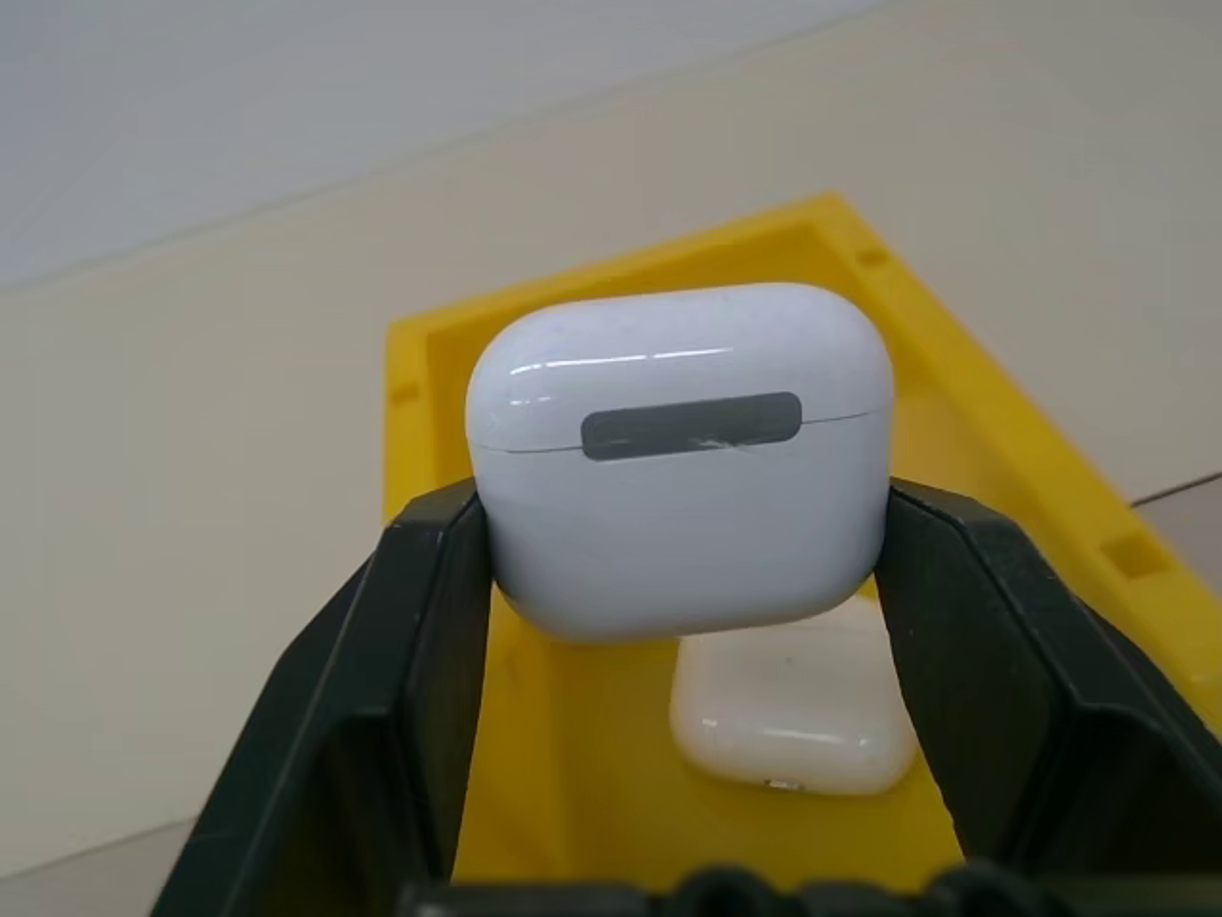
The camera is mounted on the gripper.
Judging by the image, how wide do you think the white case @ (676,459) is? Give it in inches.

1.9 inches.

